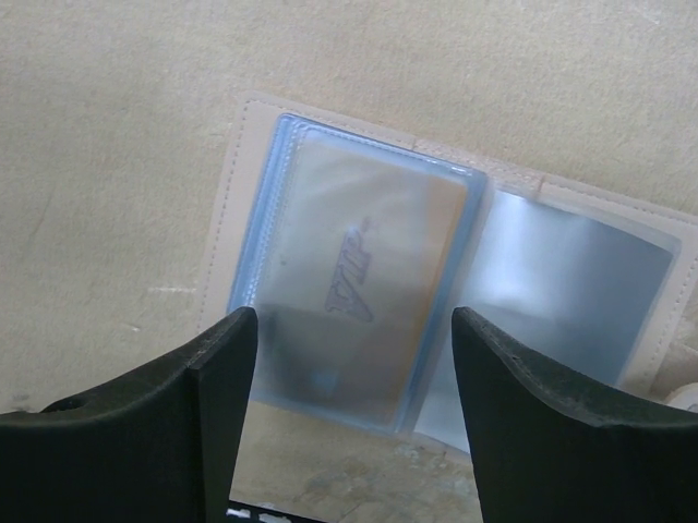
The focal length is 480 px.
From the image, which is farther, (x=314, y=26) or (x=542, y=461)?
(x=314, y=26)

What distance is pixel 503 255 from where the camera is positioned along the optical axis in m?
0.158

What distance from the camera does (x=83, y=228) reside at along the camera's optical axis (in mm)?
170

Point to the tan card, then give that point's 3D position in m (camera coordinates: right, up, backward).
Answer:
(378,240), at (0.010, 0.007, -0.160)

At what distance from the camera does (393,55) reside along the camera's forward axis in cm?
15.1

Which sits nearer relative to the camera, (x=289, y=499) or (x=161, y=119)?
(x=161, y=119)

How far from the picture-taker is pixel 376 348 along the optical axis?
16.9cm

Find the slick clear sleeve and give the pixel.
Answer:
[264, 229]

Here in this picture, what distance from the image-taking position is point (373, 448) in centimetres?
17.7

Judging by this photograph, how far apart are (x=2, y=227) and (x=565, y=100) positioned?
19.9cm

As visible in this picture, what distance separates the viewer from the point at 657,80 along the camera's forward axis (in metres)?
0.147

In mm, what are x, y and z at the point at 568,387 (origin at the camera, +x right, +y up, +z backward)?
(40, -23, -84)

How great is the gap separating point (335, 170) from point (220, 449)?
0.092 metres

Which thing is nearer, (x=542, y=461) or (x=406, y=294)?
(x=542, y=461)

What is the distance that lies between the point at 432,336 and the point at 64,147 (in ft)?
0.470

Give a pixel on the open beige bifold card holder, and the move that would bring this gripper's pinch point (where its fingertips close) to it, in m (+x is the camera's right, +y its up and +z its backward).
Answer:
[563,262], offset (0.071, 0.017, -0.009)

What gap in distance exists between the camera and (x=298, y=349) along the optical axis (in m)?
0.171

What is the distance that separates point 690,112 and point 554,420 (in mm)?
130

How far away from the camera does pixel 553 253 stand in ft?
0.518

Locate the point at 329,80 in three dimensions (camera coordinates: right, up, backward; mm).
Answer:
(-6, 59, -154)
